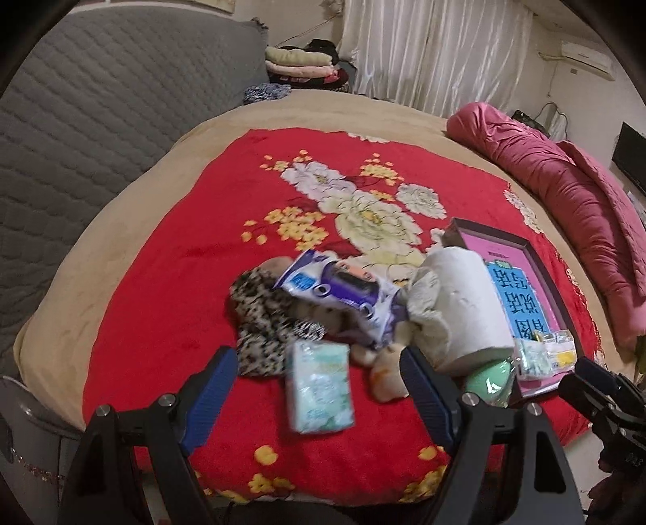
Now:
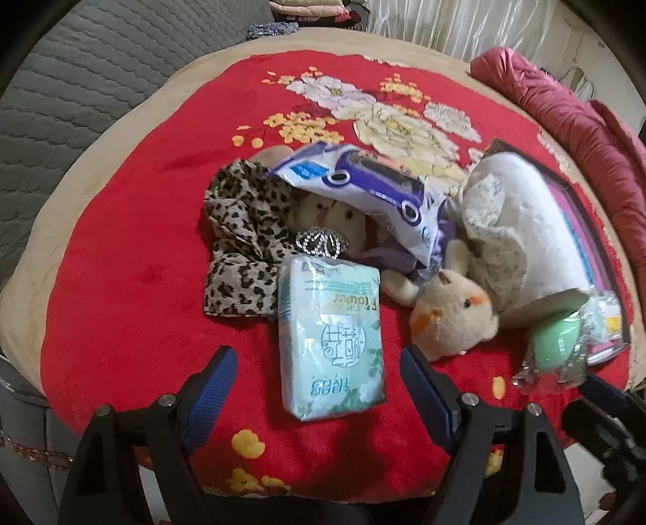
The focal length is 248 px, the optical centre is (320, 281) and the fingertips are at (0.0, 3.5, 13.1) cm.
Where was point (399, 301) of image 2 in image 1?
[362, 363]
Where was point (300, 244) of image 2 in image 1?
[297, 329]
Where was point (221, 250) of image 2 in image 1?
[245, 331]
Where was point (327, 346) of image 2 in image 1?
[316, 392]
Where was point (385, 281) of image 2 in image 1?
[353, 351]
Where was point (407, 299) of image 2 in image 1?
[368, 362]
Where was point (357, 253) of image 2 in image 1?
[335, 334]
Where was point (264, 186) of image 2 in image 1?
[274, 291]
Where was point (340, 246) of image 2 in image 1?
[322, 332]
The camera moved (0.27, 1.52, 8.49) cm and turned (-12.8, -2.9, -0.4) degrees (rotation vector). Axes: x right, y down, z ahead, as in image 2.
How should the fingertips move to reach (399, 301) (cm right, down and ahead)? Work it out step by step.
Same point in image 1: (362, 363)
Lens distortion: small
Corrected for the turn = (362, 363) rotated by (12.8, 2.9, 0.4) degrees = (372, 306)
Disparity in x = 372 - 399 = -27 px
Pixels from centre = 372 - 320 = 52 px
Depth = (focal length * move right - pixels from centre * move ahead) / disparity = (248 * 0.27 - 52 * 8.49) / (-27) = (66.96 - 441.48) / (-27) = -374.52 / (-27) = 13.9 cm
Right of the camera: about 4.6 cm
Down from the camera: about 1.1 cm
Offset = (right, down, depth) - fingertips = (4.6, 1.1, 13.9) - (0.0, 3.5, 13.1) = (4.6, -2.4, 0.8) cm
If I closed now, would that point be between the fingertips? no
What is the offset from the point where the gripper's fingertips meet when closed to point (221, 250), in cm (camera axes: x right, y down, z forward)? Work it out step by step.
Same point in image 1: (245, 331)
Lens distortion: small
Corrected for the turn = (245, 331) rotated by (12.8, 2.9, 0.4) degrees = (260, 274)
Disparity in x = 260 - 221 = 39 px
Pixels from centre = 260 - 320 = -60 px
Depth = (focal length * move right - pixels from centre * move ahead) / disparity = (248 * 0.27 - (-60) * 8.49) / 39 = (66.96 - (-509.4)) / 39 = 576.36 / 39 = 14.8 cm
Right of the camera: about -6.3 cm
Down from the camera: about -2.0 cm
Offset = (right, down, depth) - fingertips = (-6.3, -2.0, 14.8) - (0.0, 3.5, 13.1) = (-6.3, -5.5, 1.7) cm
If I closed now, would that point be between the fingertips? no
